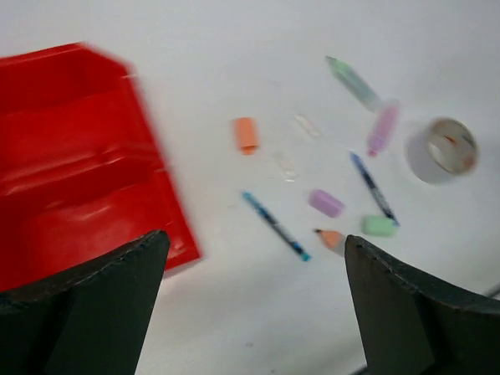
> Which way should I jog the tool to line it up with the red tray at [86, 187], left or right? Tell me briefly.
Should be left.
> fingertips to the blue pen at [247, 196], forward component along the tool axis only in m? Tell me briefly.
It's 0.184 m.
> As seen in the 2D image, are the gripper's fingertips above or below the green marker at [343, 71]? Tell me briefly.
In the 2D image, the gripper's fingertips are below the green marker at [343, 71].
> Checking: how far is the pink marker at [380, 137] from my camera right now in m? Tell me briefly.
I'd estimate 0.470 m.
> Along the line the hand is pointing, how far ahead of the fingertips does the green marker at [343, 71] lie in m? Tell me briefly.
Looks like 0.372 m.
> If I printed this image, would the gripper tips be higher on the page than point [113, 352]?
Yes.
